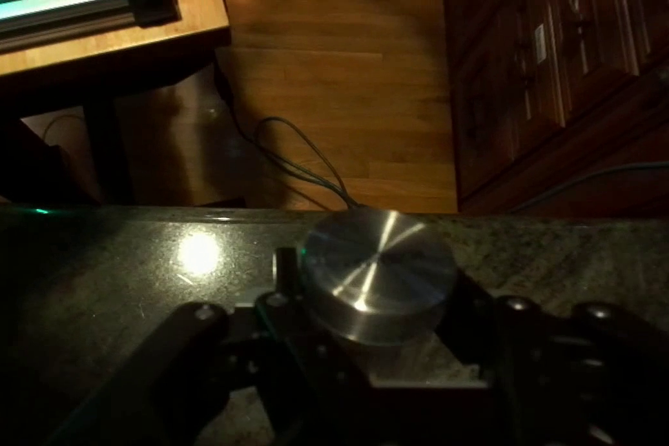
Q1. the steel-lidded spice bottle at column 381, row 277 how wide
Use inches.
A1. I'd put it at 1.7 in.

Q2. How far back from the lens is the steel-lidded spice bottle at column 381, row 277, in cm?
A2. Close to 13.2 cm.

